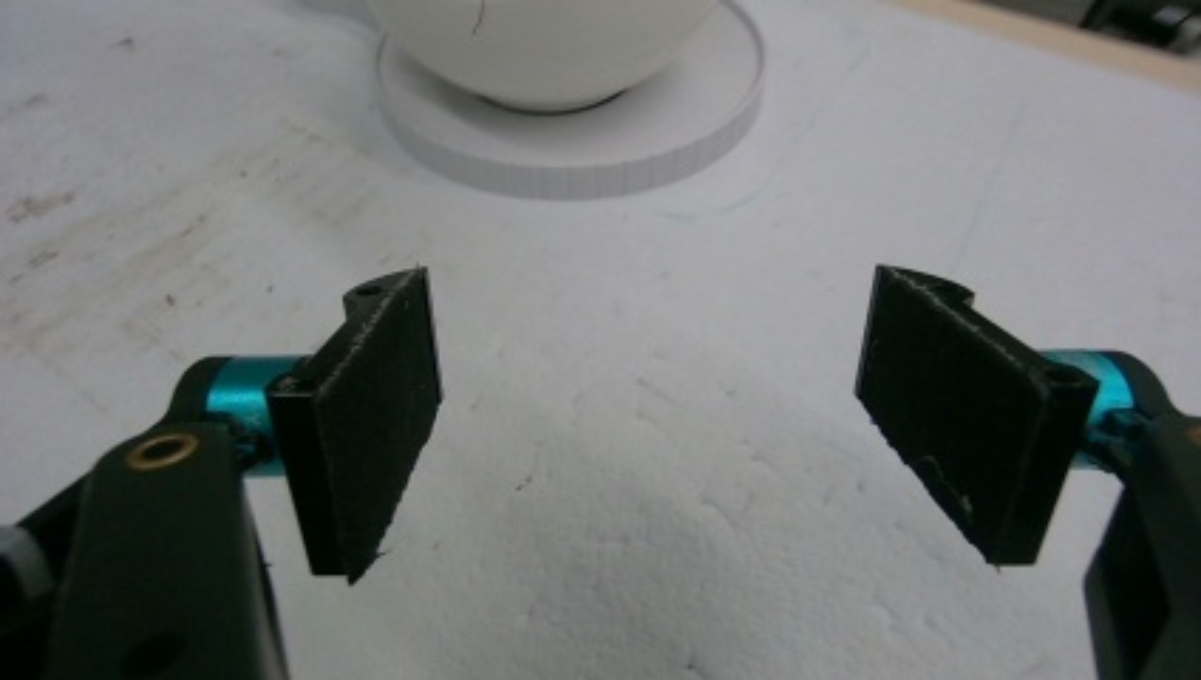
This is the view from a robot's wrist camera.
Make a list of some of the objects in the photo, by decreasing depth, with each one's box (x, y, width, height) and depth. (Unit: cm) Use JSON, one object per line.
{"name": "white round base", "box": [377, 3, 388, 198], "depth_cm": 23.2}
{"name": "white bowl", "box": [368, 0, 351, 110], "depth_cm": 19.1}

